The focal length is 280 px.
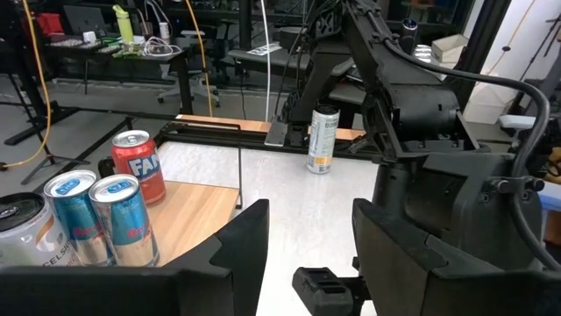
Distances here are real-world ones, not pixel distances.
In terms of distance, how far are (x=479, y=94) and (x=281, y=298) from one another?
324.3cm

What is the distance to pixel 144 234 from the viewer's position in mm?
343

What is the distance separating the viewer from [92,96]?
2.900 m

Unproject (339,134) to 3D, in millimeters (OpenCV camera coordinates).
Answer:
(163, -75, 818)

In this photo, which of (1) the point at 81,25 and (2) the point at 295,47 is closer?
(2) the point at 295,47

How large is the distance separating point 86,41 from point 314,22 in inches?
80.60

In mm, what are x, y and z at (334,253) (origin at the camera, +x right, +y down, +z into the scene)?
(86, 155, 476)

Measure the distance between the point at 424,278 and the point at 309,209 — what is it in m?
0.508

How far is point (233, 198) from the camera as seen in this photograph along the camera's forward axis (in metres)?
0.510

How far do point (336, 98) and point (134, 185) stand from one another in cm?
75.4

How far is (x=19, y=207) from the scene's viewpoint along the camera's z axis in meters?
0.260

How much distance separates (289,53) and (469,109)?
2.716 metres

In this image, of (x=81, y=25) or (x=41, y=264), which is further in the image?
(x=81, y=25)

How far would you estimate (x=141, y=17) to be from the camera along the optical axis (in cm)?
202.9

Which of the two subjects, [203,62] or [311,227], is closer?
[311,227]

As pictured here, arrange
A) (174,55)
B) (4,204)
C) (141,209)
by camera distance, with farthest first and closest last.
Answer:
(174,55)
(141,209)
(4,204)

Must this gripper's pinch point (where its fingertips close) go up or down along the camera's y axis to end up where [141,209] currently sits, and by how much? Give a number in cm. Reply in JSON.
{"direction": "down", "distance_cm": 3.8}

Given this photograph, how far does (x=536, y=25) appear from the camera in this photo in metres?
2.480

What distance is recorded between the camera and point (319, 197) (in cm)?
59.2

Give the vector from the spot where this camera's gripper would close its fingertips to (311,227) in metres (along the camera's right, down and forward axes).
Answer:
(0.042, 0.104, 0.412)

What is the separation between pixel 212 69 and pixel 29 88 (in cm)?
165.6

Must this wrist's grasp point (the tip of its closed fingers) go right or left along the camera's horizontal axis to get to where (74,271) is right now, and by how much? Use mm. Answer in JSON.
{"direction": "left", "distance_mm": 36}

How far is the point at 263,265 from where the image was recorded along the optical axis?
9.1 centimetres

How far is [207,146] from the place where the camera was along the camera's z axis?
0.740 metres

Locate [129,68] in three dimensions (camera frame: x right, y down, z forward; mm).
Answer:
(-1709, -1019, 3126)

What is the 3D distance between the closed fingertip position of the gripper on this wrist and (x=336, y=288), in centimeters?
13.4

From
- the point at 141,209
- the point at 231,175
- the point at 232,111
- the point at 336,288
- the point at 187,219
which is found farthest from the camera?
the point at 232,111
